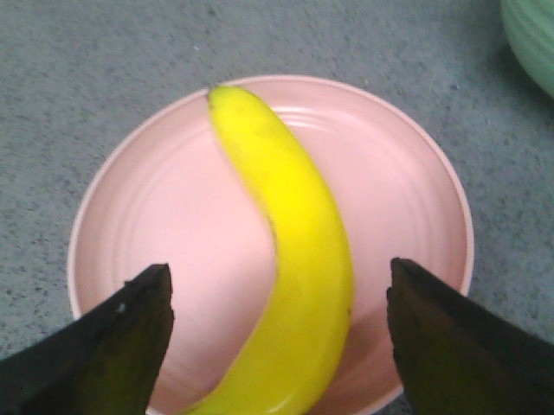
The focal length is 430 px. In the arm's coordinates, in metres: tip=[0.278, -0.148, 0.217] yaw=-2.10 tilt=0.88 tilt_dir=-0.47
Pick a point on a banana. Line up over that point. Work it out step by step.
Banana: at (299, 251)
Spot straight below the gripper: (280, 347)
Offset right in the image ≈ 0.007 m
Offset up in the image ≈ 0.039 m
Image right, in the arm's axes = (cos(yaw), sin(yaw)) = (cos(-2.10), sin(-2.10)) = (-0.505, -0.863)
Image up, in the arm's axes = (-sin(yaw), cos(yaw)) = (0.863, -0.505)
Move = offset right × image right + offset up × image up = 0.007 × (-0.505, -0.863) + 0.039 × (0.863, -0.505) = (0.030, -0.026) m
New position = tip + move = (0.278, -0.148) + (0.030, -0.026) = (0.308, -0.174) m
Length of the move = √(0.030² + (-0.026)²) = 0.040 m
Already lined up (within 0.02 m)? 0.040 ≥ 0.02, so no
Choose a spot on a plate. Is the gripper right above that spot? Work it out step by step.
Plate: at (165, 217)
Spot straight below the gripper: (280, 347)
Offset right in the image ≈ -0.069 m
Offset up in the image ≈ 0.078 m
Image right, in the arm's axes = (cos(yaw), sin(yaw)) = (cos(-2.10), sin(-2.10)) = (-0.505, -0.863)
Image up, in the arm's axes = (-sin(yaw), cos(yaw)) = (0.863, -0.505)
Move = offset right × image right + offset up × image up = -0.069 × (-0.505, -0.863) + 0.078 × (0.863, -0.505) = (0.102, 0.020) m
New position = tip + move = (0.278, -0.148) + (0.102, 0.020) = (0.380, -0.128) m
Length of the move = √(0.102² + 0.020²) = 0.104 m
Lined up (within 0.02 m)? 0.104 ≥ 0.02, so no
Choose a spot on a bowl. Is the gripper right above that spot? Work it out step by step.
Bowl: at (532, 35)
Spot straight below the gripper: (280, 347)
Offset right in the image ≈ 0.130 m
Offset up in the image ≈ 0.154 m
Image right, in the arm's axes = (cos(yaw), sin(yaw)) = (cos(-2.10), sin(-2.10)) = (-0.505, -0.863)
Image up, in the arm's axes = (-sin(yaw), cos(yaw)) = (0.863, -0.505)
Move = offset right × image right + offset up × image up = 0.130 × (-0.505, -0.863) + 0.154 × (0.863, -0.505) = (0.067, -0.190) m
New position = tip + move = (0.278, -0.148) + (0.067, -0.190) = (0.345, -0.338) m
Length of the move = √(0.067² + (-0.190)²) = 0.201 m
Lined up (within 0.02 m)? 0.201 ≥ 0.02, so no
